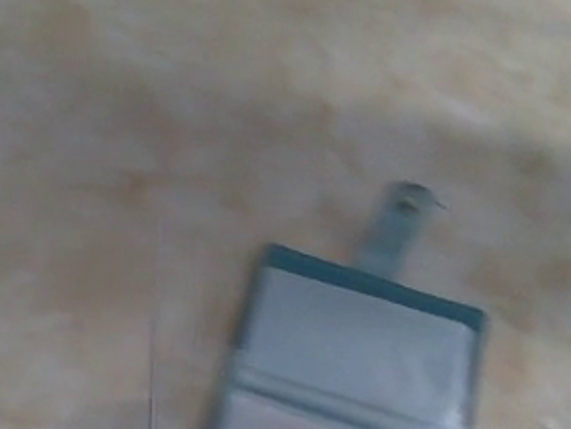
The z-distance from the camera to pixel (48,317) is 33.4 centimeters.
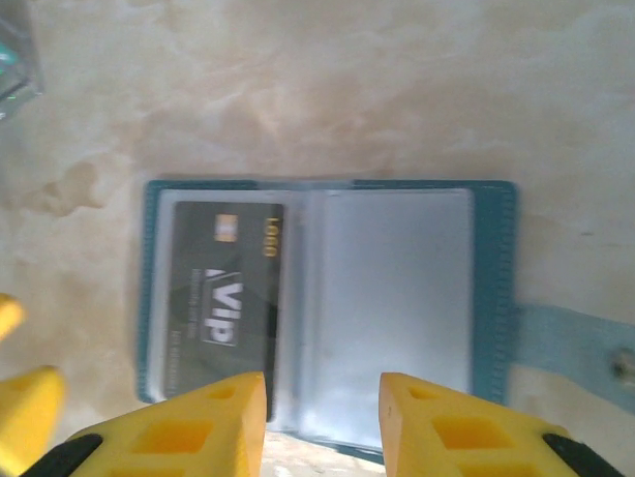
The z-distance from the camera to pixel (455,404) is 7.4 centimeters.
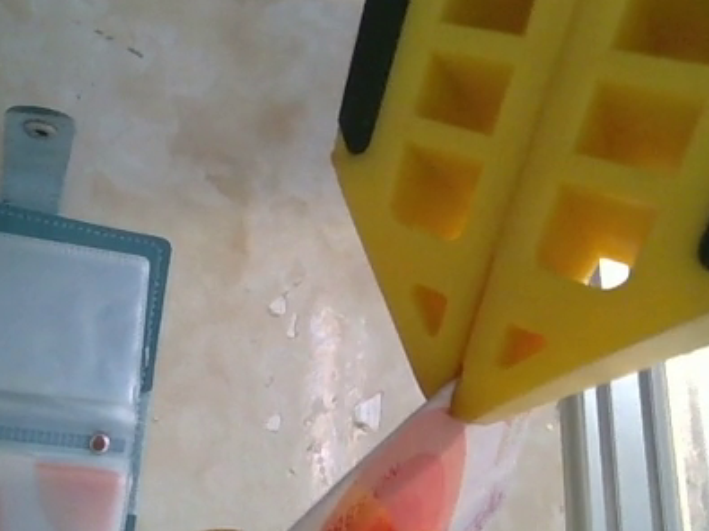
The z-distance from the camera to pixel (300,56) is 33.3 centimeters.
